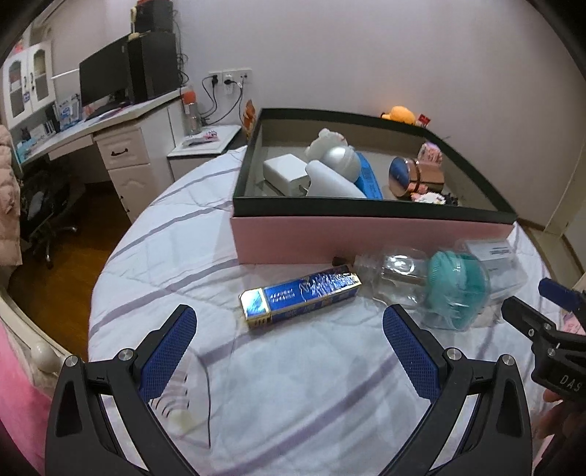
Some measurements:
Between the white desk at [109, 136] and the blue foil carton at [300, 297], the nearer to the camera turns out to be the blue foil carton.
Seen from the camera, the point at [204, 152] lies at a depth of 93.8 cm.
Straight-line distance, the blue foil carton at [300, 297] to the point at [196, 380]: 8.2 cm.
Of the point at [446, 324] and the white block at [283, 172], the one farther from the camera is the white block at [283, 172].
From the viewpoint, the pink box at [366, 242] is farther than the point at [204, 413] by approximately 6.3 cm.
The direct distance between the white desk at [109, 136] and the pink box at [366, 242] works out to 110.0 cm.
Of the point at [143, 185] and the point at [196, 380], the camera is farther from the point at [143, 185].
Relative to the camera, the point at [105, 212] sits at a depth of 131.3 cm.
